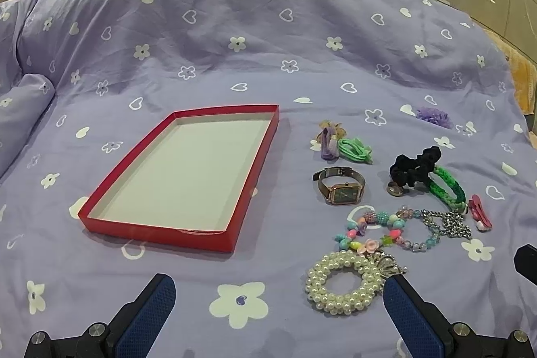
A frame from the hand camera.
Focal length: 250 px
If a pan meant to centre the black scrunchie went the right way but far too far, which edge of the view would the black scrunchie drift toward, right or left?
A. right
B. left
B

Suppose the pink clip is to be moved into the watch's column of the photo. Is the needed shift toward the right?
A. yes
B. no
B

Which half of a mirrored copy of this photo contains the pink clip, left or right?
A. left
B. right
A

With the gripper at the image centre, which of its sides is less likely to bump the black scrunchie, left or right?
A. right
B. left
B

